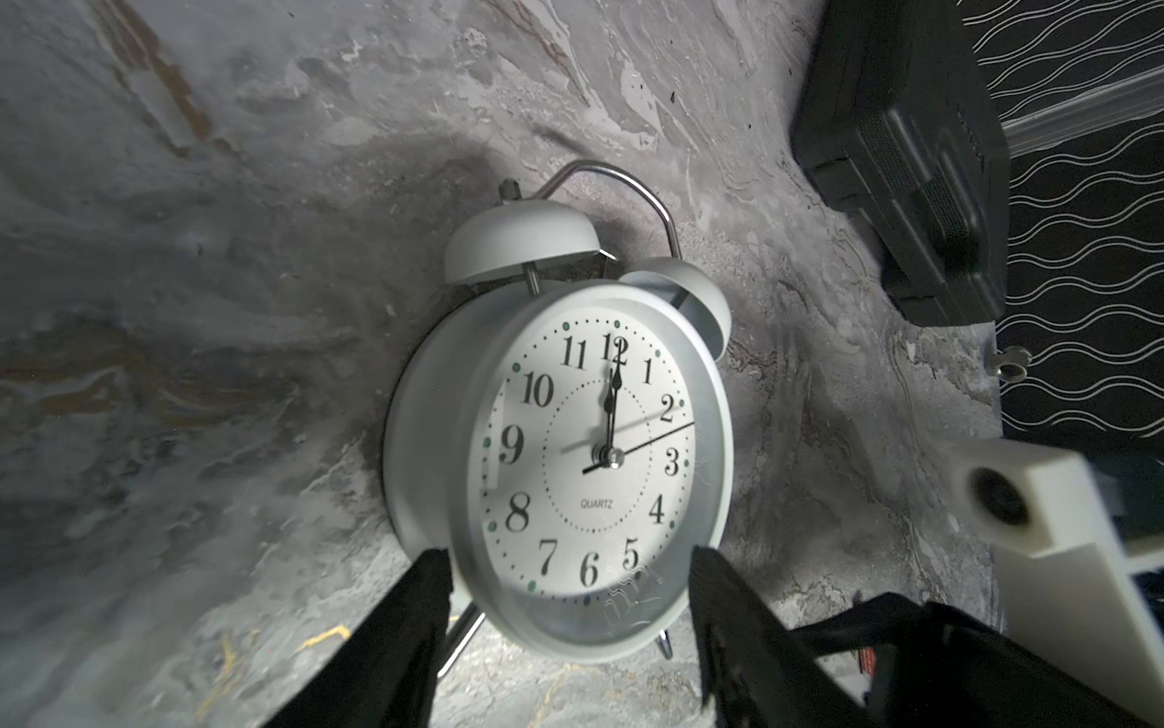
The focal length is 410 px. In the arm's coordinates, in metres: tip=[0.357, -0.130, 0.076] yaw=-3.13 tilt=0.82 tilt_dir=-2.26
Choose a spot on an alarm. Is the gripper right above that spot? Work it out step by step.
Alarm: at (585, 441)
Going straight down, the gripper lands at: (538, 552)
Gap right in the picture ≈ 0.015 m
Gap up in the picture ≈ 0.027 m
Picture right, in the arm's axes = (cos(yaw), sin(yaw)) = (cos(-3.13), sin(-3.13)) = (-1.000, -0.012)
Picture up, in the arm's axes = (-sin(yaw), cos(yaw)) = (0.012, -1.000)
Move = gap right × picture right + gap up × picture up = 0.015 × (-1.000, -0.012) + 0.027 × (0.012, -1.000) = (-0.015, -0.027) m
Target = tip + move = (0.357, -0.130) + (-0.015, -0.027) = (0.342, -0.157) m
Distance to move = √((-0.015)² + (-0.027)²) = 0.031 m
Lined up (within 0.02 m)? 0.031 ≥ 0.02, so no
